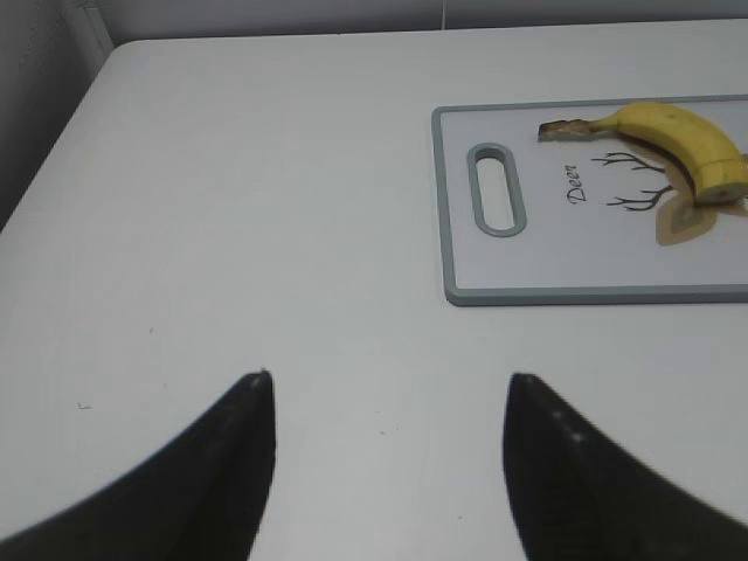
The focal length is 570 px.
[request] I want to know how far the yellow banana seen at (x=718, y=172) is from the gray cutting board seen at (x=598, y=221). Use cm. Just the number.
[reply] 9.2
